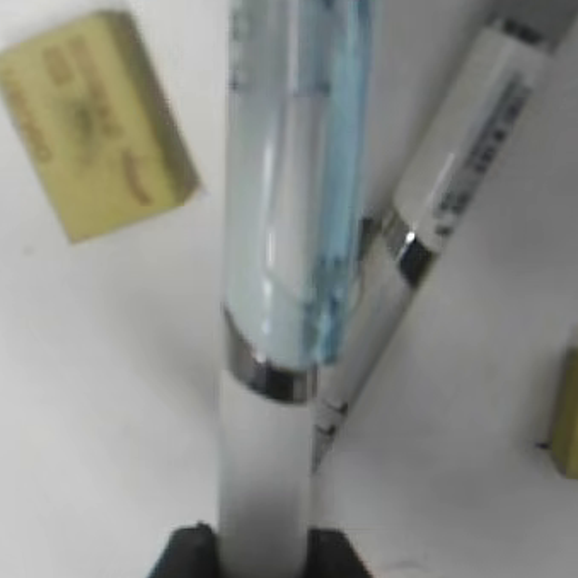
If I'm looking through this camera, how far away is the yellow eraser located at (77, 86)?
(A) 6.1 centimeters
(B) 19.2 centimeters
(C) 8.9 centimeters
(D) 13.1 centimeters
D
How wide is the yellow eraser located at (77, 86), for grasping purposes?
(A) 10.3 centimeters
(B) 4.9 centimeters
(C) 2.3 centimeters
C
